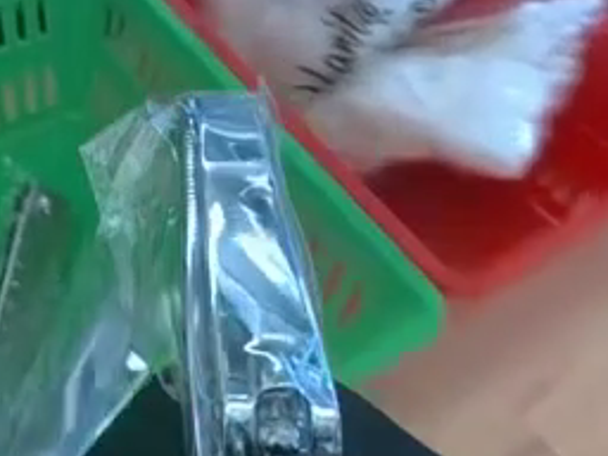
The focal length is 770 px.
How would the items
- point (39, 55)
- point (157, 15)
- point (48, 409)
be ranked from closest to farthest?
point (48, 409) < point (157, 15) < point (39, 55)

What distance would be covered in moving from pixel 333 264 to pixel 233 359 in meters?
0.098

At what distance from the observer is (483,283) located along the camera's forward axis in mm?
169

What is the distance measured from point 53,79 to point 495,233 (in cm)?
14.6

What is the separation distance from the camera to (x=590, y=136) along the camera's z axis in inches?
9.89

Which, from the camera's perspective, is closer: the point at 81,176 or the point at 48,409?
the point at 48,409

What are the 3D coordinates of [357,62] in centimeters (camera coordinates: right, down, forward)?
(1.4, -4.7, 22.5)

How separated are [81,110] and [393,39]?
0.099 m

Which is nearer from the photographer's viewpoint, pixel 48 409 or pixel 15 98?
pixel 48 409

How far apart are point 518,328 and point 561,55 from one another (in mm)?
79

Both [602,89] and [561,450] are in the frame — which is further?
[602,89]

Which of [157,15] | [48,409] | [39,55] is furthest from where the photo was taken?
[39,55]

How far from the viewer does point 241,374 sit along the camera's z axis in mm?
81

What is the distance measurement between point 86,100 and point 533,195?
147mm

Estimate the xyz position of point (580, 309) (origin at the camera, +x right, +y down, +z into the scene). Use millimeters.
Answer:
(82, 25, 248)

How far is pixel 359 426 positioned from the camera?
0.277 ft

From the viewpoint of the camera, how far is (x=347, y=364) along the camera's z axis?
5.98 inches

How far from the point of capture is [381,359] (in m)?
0.153

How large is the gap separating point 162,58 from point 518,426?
138mm

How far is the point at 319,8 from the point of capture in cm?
20.6

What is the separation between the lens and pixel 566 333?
0.790 feet

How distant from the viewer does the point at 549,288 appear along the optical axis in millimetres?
250

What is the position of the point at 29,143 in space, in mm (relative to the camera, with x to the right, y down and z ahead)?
(-87, -27, 233)
